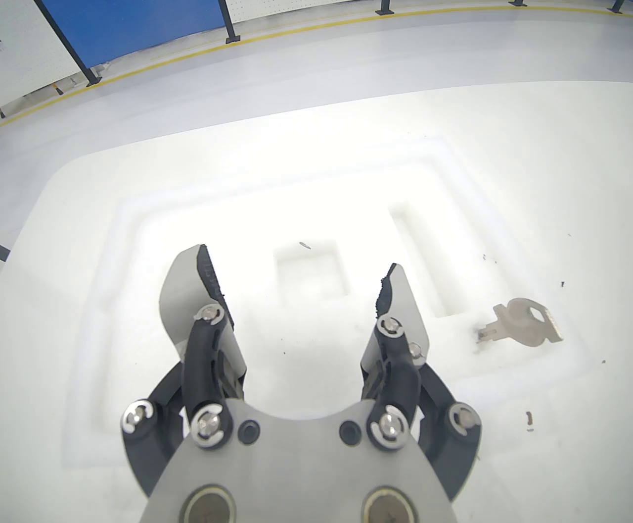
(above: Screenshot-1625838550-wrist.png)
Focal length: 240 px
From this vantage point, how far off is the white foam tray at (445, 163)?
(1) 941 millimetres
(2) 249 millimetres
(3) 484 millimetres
(2)
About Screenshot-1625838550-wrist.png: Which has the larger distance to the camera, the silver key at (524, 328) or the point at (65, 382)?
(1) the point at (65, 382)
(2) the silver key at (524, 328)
(1)
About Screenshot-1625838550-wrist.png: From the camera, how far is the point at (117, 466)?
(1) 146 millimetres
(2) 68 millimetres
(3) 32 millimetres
(1)
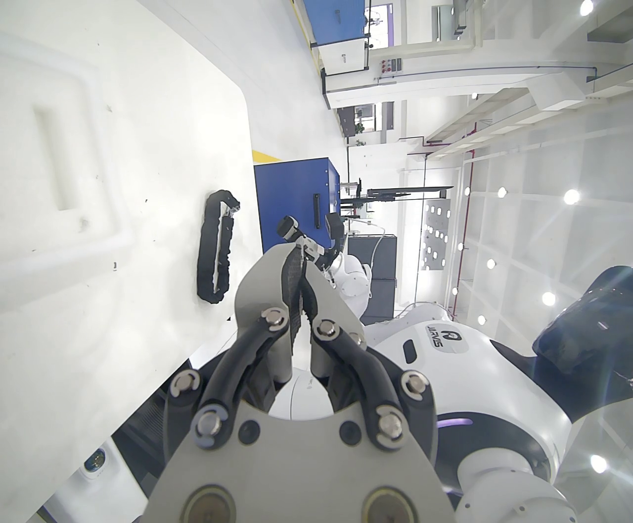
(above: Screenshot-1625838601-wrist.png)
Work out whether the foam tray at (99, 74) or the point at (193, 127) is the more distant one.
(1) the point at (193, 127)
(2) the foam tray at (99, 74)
(1)
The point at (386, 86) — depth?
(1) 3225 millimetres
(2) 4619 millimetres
(2)
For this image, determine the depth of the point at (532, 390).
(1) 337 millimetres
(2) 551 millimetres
(1)
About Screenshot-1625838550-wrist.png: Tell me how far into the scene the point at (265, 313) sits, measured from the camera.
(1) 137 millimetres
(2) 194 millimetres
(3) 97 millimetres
(2)
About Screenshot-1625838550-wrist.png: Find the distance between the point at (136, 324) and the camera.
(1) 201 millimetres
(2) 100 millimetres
(1)
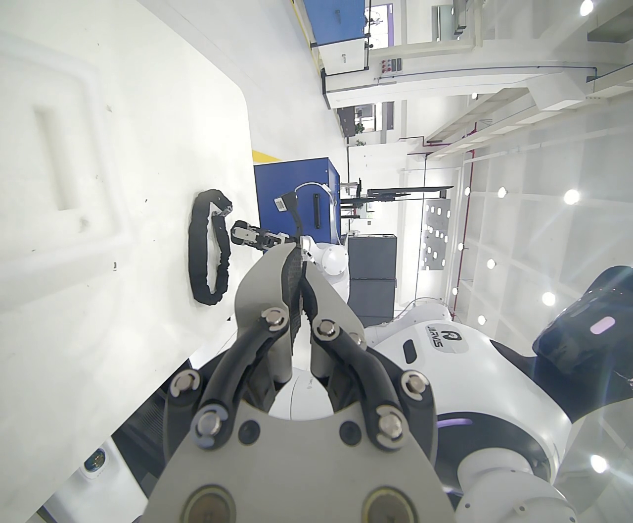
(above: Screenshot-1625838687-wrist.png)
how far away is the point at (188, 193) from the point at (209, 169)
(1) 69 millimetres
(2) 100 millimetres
(2)
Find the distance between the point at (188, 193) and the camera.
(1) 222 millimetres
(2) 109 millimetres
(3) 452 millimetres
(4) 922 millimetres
(3)
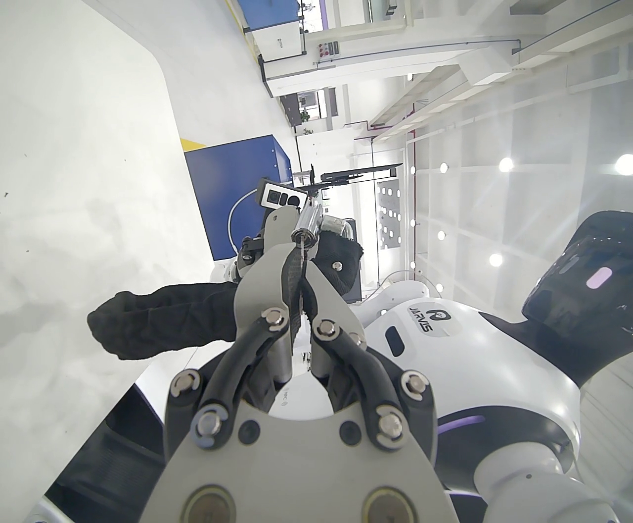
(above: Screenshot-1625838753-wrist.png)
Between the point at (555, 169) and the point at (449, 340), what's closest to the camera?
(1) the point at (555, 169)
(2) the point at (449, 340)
(2)
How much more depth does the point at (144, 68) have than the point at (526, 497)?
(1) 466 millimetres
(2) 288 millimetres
(2)
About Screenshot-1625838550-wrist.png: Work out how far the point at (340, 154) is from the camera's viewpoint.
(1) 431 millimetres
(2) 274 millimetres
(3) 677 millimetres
(2)
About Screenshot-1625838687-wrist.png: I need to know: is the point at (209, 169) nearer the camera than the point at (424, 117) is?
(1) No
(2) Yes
(2)
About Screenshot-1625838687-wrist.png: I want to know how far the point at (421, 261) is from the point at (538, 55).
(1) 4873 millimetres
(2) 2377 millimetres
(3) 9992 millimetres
(1)
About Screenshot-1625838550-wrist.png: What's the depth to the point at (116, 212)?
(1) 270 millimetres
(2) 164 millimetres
(1)
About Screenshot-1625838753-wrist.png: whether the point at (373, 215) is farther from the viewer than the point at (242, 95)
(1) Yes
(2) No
(1)
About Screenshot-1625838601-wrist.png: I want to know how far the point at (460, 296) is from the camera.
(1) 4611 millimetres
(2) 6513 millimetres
(2)
